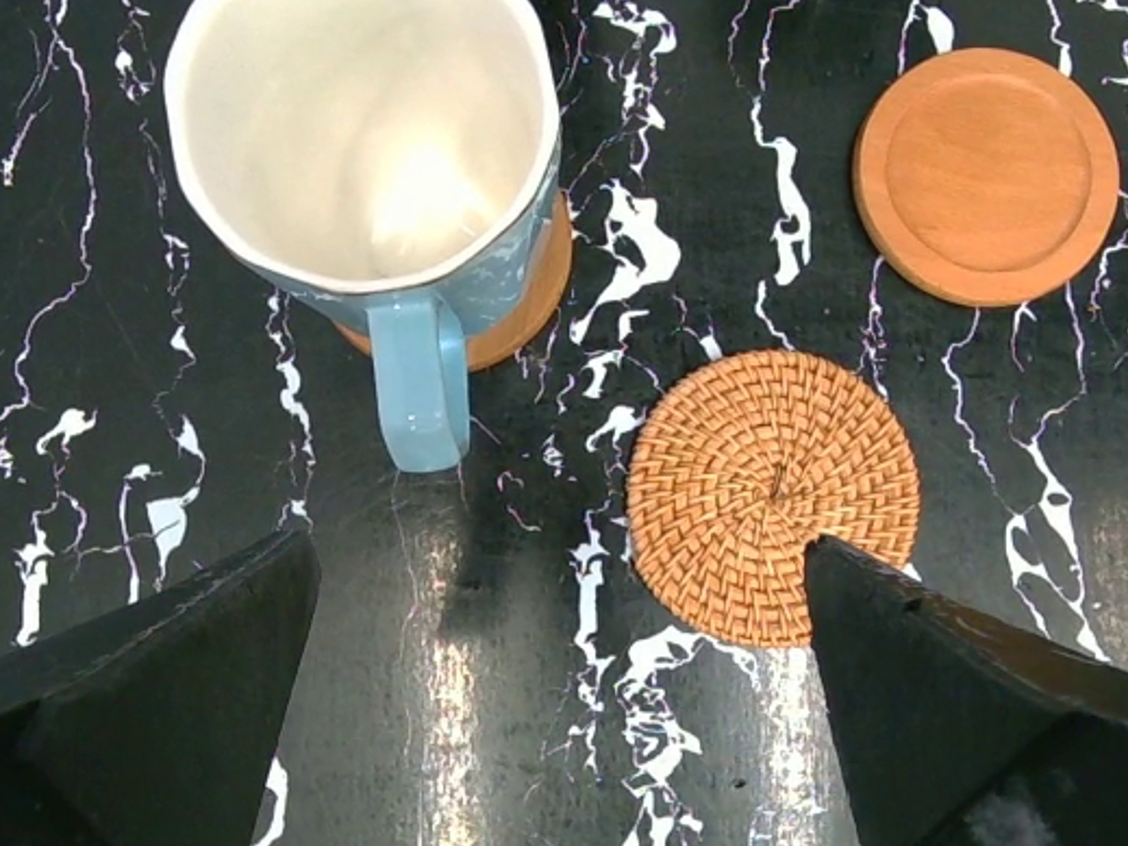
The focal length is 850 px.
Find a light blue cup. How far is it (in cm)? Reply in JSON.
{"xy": [366, 118], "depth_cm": 22.2}
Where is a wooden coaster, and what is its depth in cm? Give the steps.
Position in the image: (987, 172)
Edges: (855, 177), (1118, 177)
Apparent span = 1118 - 855 = 263 px
Physical span ~ 9.0 cm
Depth = focal length * physical span / apparent span = 850 * 9.0 / 263 = 29.1 cm
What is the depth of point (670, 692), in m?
0.283
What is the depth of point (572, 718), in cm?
28.2
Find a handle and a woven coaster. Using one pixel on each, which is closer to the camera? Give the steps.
Handle: pixel (418, 336), depth ~ 18.3 cm
Woven coaster: pixel (770, 451), depth ~ 28.2 cm
Comparison: 18.3 < 28.2
Answer: handle
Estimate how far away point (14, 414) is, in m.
0.292
